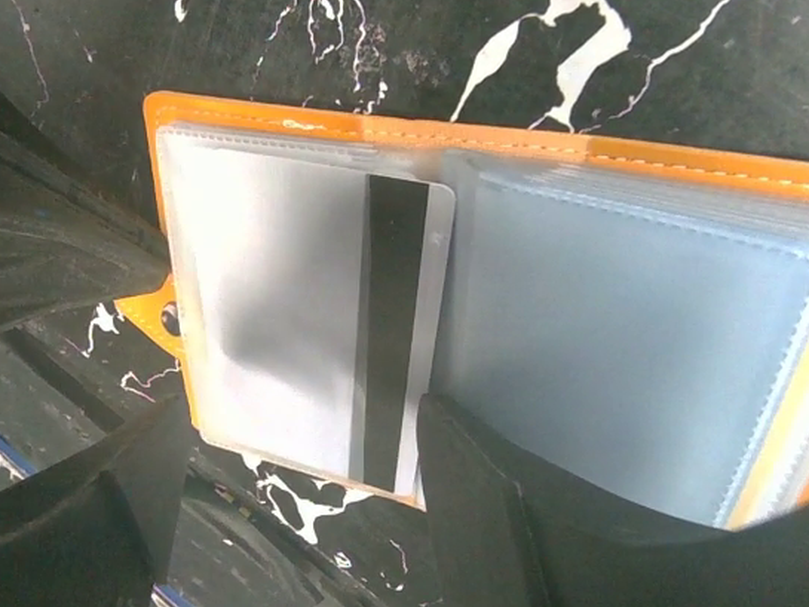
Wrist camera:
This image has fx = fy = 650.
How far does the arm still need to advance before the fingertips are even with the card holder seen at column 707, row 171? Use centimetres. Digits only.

0.6

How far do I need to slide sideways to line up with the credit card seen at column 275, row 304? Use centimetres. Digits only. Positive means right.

-0.6

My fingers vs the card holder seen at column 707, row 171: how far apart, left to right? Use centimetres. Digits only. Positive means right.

6.8

